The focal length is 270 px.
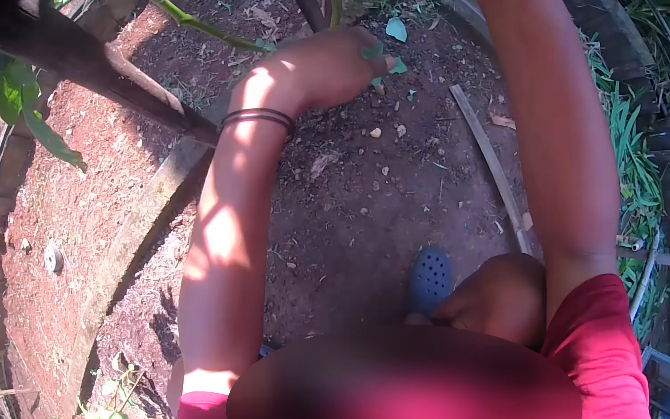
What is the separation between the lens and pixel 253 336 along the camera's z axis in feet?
0.75

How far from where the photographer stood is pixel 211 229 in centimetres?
17.3

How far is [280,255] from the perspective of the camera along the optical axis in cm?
63.7

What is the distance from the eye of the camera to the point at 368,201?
0.65m

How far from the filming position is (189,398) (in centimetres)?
16.6

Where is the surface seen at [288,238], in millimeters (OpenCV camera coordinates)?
(-111, 69, 642)

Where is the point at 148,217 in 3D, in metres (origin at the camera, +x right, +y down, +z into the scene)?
(-0.435, 0.006, 0.527)

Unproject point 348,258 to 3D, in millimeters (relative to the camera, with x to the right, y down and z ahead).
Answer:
(32, 120, 655)

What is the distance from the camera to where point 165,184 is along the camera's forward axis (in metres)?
0.53

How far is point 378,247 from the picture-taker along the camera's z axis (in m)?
0.66

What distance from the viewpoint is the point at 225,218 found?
17.1cm

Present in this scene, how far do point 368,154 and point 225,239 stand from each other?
50.9 centimetres

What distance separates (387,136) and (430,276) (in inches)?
14.05

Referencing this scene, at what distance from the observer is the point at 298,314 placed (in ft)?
2.12

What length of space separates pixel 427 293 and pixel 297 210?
372mm
